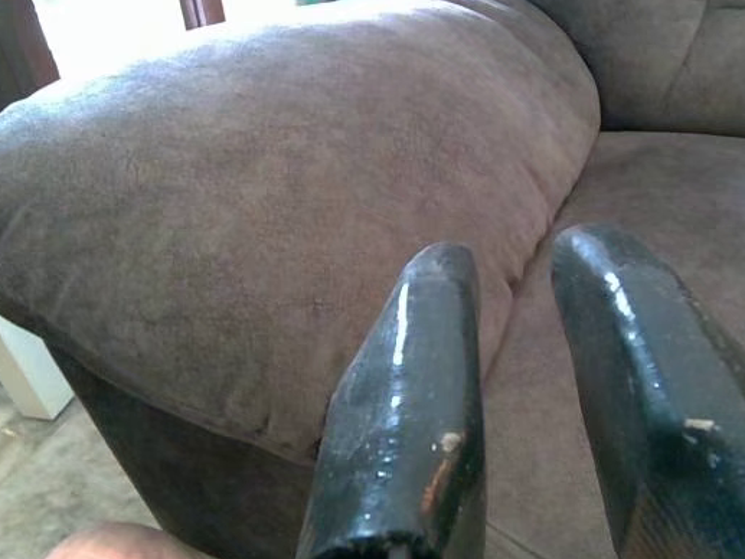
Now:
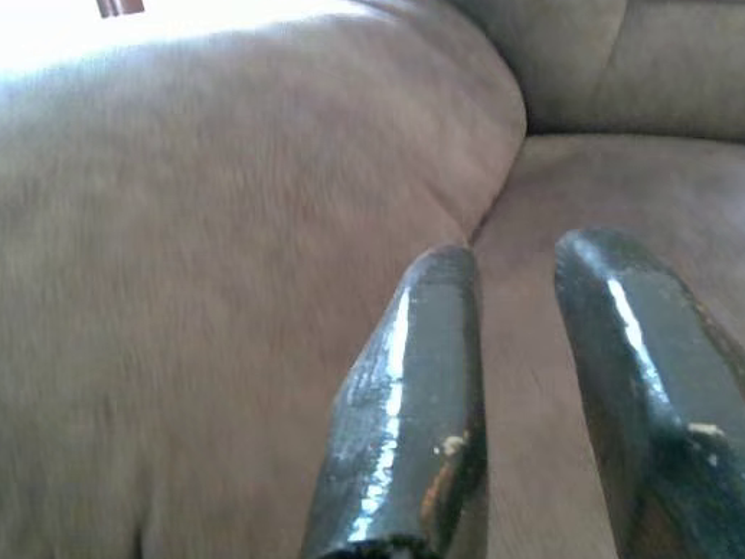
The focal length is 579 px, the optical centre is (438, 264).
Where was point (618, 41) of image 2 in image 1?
[694, 44]
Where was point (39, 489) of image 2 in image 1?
[268, 362]
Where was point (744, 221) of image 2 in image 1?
out of view
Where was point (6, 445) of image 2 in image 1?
[248, 328]
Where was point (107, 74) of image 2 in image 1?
[283, 59]
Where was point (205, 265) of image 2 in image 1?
[375, 211]
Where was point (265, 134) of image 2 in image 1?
[407, 113]
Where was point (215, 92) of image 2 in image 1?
[365, 77]
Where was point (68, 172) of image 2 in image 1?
[275, 133]
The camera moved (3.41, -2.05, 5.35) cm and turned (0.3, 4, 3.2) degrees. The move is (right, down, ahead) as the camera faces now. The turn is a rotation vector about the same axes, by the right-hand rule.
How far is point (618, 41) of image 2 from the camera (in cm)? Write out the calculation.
Same point in image 1: (694, 44)
Lens distortion: small
Corrected for the turn = (694, 44) rotated by (-0.3, -4, -3.2) degrees = (635, 41)
Shift in x = 635 - 618 = 17 px
Pixels from centre = 635 - 438 = 197 px
Depth = (focal length * move right - pixels from centre * move ahead) / shift = (579 * 3.41 - 197 * 5.35) / 17 = (1974.39 - 1053.95) / 17 = 920.44 / 17 = 54.1 cm
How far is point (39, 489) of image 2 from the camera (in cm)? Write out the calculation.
Same point in image 1: (268, 362)
Lens distortion: small
Corrected for the turn = (268, 362) rotated by (-0.3, -4, -3.2) degrees = (229, 378)
Shift in x = 229 - 39 = 190 px
Pixels from centre = 229 - 438 = -209 px
Depth = (focal length * move right - pixels from centre * move ahead) / shift = (579 * 3.41 - (-209) * 5.35) / 190 = (1974.39 - (-1118.15)) / 190 = 3092.54 / 190 = 16.3 cm
